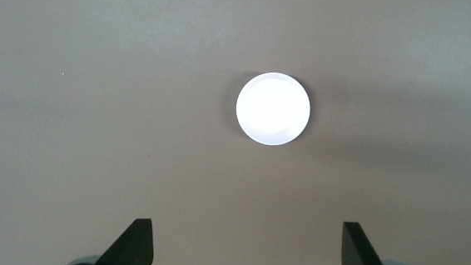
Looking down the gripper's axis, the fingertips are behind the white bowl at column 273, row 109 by 15.9 in.
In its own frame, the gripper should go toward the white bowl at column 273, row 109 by 0.7 in to the right and 1.7 in up.
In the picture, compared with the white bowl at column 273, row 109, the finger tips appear lower.
